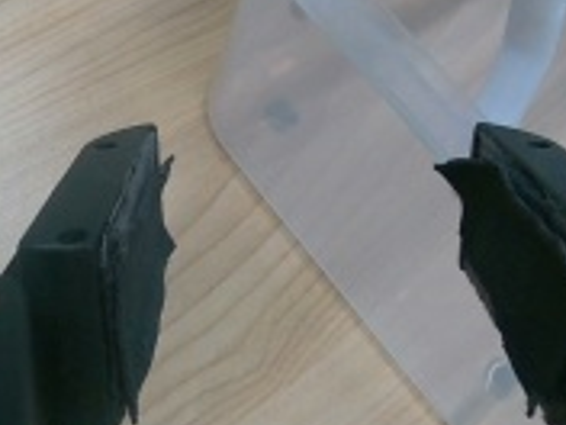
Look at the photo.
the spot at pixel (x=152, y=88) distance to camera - 0.248 metres
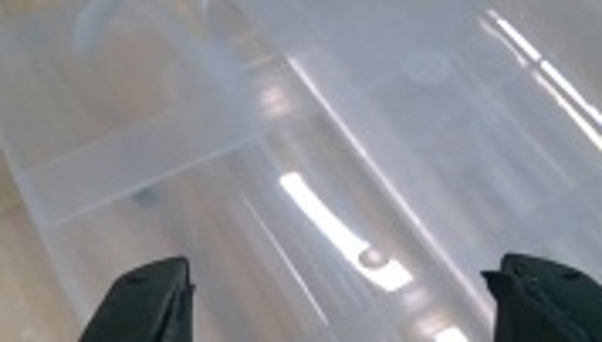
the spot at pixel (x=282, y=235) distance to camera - 0.369 metres
